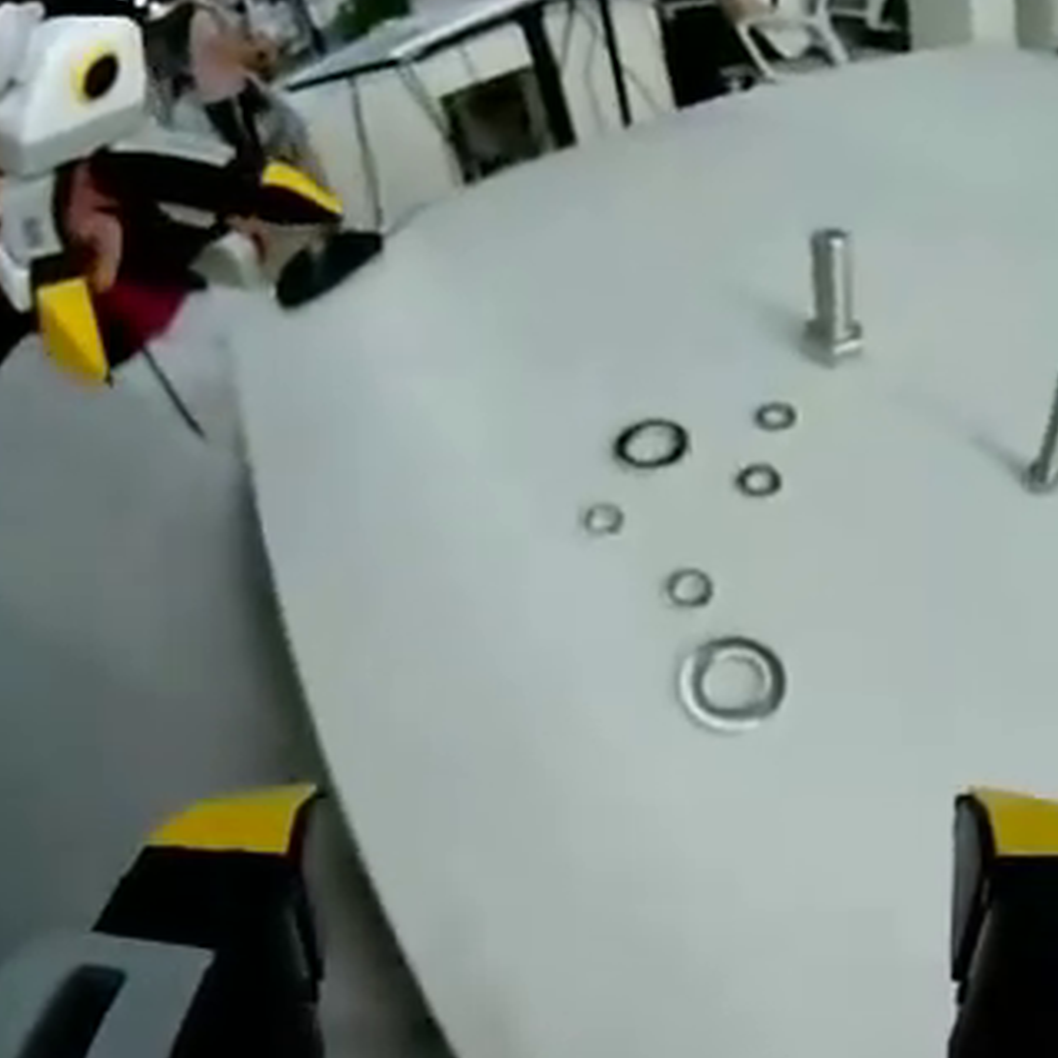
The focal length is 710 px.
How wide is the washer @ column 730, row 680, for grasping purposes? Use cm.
3.6 cm.
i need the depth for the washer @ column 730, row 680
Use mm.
229 mm.
